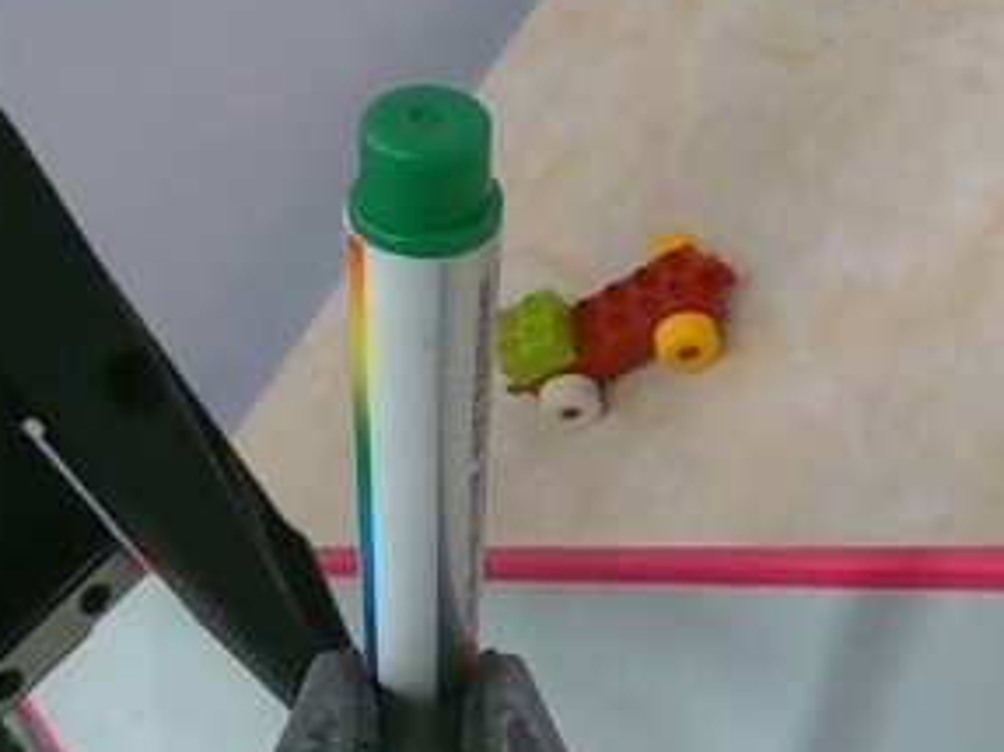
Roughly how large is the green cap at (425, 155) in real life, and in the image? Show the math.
Real span ≈ 1.1 cm
Edges: (425, 85), (425, 257)
Apparent span = 257 - 85 = 172 px
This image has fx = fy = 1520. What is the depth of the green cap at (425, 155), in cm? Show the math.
Distance = focal length × real span / apparent span = 1520 × 1.1 / 172 = 9.7 cm
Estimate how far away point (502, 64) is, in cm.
86.4
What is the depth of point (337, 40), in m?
0.875
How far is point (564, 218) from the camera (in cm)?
77.0
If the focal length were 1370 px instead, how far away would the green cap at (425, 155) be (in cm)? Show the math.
Distance = focal length × real span / apparent span = 1370 × 1.1 / 172 = 8.8 cm
